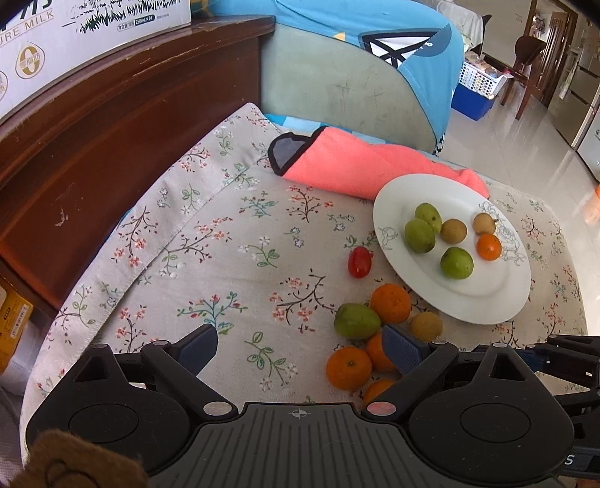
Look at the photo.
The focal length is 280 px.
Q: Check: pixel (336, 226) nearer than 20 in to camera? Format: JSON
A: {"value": true}
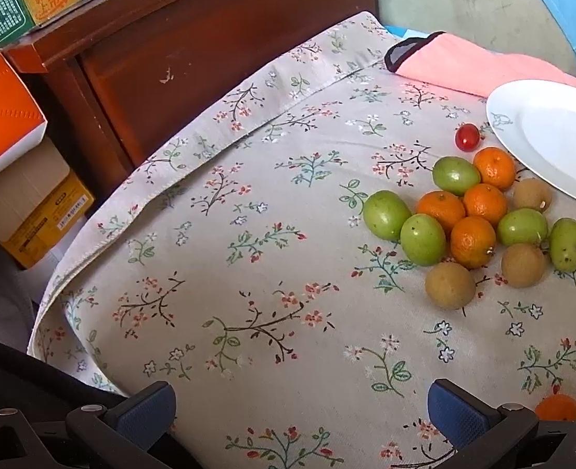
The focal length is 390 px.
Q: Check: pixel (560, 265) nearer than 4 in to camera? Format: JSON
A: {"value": false}
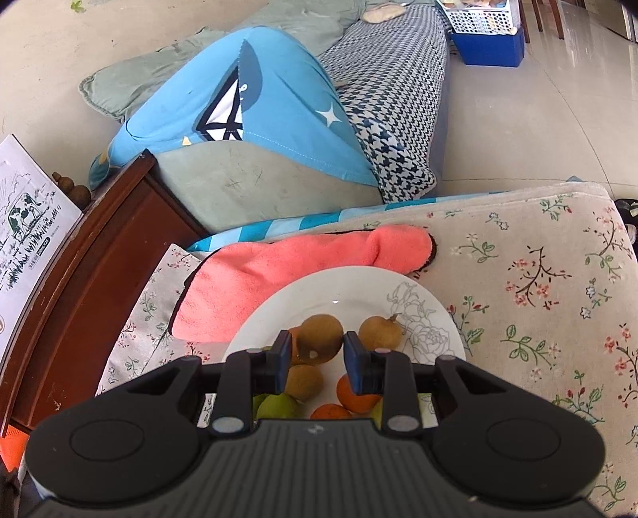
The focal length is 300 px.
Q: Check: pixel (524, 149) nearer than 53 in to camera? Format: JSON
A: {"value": true}
